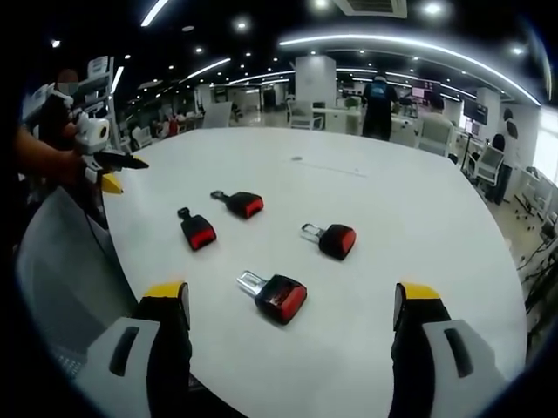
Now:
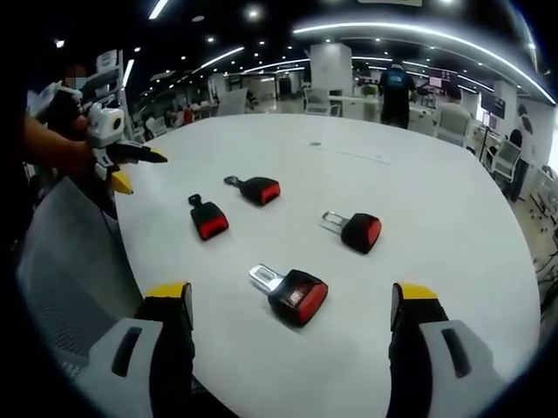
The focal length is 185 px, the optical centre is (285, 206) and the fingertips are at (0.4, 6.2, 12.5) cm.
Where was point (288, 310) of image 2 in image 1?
[272, 309]
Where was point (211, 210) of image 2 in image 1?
[200, 222]
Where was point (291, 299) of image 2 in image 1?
[274, 299]
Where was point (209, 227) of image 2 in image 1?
[199, 238]
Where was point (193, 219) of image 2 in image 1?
[184, 231]
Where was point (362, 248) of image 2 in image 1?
[338, 256]
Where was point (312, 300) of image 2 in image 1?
[293, 301]
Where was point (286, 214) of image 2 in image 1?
[268, 227]
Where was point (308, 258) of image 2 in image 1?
[288, 264]
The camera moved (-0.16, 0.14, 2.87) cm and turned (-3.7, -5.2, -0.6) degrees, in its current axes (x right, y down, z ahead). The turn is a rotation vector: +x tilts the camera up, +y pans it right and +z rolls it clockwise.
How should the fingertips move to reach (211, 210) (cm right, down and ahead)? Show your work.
Same point in image 1: (200, 222)
Lens distortion: small
With the camera's turn undone = (200, 222) rotated by (3.7, 5.2, 0.6) degrees = (220, 209)
Parallax in x = 220 − 211 = 9 px, too small to triangulate
Depth by eye ≈ 29.4 cm
Right of the camera ≈ -12.5 cm
Down from the camera ≈ 0.7 cm
From the fingertips = (right, down, depth) − fingertips = (-12.5, 0.7, 29.4) − (0.4, 6.2, 12.5) = (-12.9, -5.5, 16.9) cm
Is that point where the fingertips would close? no
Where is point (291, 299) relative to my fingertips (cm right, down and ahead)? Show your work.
Same point in image 1: (274, 299)
Lens distortion: too large to triangulate
Depth by eye ≈ 16.2 cm
Right of the camera ≈ 0.6 cm
Down from the camera ≈ 9.0 cm
From the fingertips = (right, down, depth) − fingertips = (0.6, 9.0, 16.2) − (0.4, 6.2, 12.5) = (0.2, 2.8, 3.7) cm
Is that point where the fingertips would close? no
